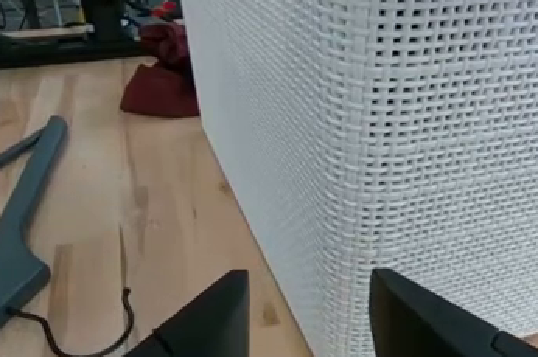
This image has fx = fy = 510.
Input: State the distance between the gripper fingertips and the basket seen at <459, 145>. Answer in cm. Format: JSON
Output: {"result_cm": 9.7}
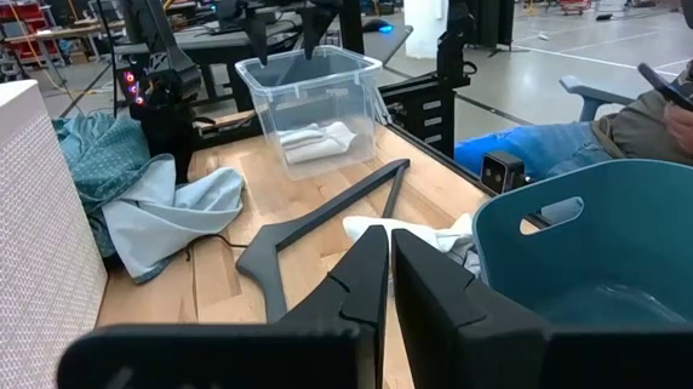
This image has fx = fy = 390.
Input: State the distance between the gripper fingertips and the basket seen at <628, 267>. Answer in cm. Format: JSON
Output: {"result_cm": 34.1}
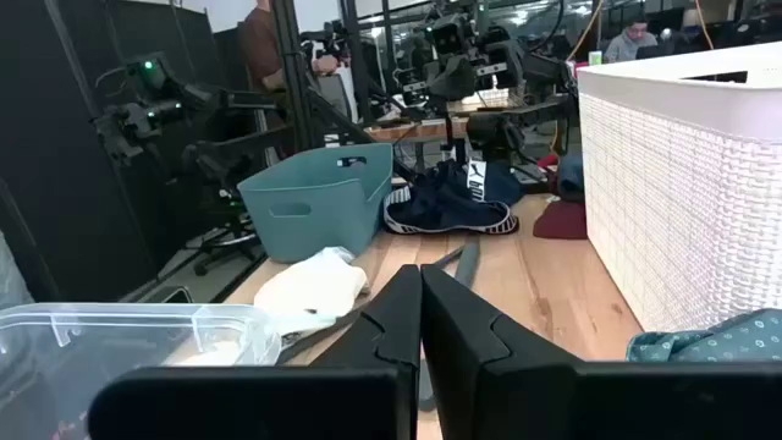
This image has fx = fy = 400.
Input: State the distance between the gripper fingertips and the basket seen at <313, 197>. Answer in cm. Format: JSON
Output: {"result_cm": 41.5}
